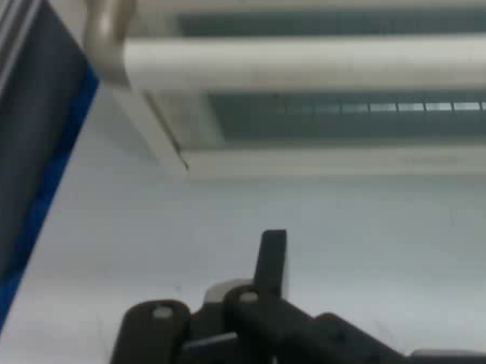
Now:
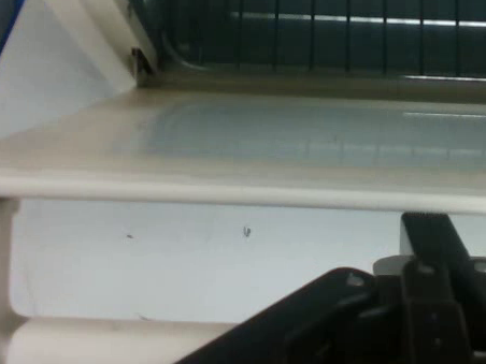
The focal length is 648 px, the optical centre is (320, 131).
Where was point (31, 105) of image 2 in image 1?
[99, 187]
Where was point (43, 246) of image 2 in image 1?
[111, 297]
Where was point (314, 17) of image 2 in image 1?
[315, 106]
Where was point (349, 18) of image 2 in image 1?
[343, 106]
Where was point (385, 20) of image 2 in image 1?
[370, 106]
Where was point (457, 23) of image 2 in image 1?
[427, 105]
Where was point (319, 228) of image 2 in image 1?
[328, 271]
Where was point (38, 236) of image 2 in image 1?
[107, 289]
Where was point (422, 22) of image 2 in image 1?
[399, 105]
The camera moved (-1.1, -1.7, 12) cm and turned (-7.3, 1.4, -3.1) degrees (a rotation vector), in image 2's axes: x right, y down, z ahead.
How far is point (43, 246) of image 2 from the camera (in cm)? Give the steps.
Match in image 1: (111, 297)
Lens distortion: small
Corrected for the turn = (111, 297) rotated by (7.3, -1.4, 3.1) degrees = (92, 201)
Parallax in x = 92 − 43 = 49 px
Pixels from centre = 92 − 320 = -228 px
Depth = (focal length × move right − pixels from centre × move ahead) ÷ parallax = (648 × (-1.1) − (-228) × 12) ÷ 49 = (-712.8 − (-2736)) ÷ 49 = 2023.2 ÷ 49 = 41.3 cm
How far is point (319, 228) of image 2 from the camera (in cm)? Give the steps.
Match in image 1: (328, 271)
Lens distortion: small
Corrected for the turn = (328, 271) rotated by (7.3, -1.4, 3.1) degrees = (307, 186)
Parallax in y = 186 − 228 = -42 px
Pixels from centre = 186 − 131 = 55 px
Depth = (focal length × move down − pixels from centre × move ahead) ÷ parallax = (648 × (-1.7) − 55 × 12) ÷ (-42) = (-1101.6 − 660) ÷ (-42) = -1761.6 ÷ (-42) = 41.9 cm
